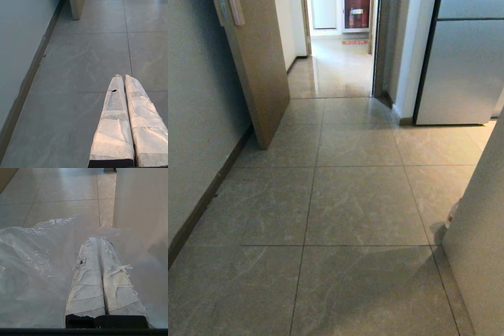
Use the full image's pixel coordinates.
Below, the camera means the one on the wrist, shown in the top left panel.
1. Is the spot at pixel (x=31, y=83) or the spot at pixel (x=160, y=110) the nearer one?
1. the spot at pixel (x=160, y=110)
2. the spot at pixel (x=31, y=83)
1
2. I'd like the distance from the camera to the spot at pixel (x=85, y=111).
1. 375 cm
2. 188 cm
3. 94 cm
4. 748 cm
3
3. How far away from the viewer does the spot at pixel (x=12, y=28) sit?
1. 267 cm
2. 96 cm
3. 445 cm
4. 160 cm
2
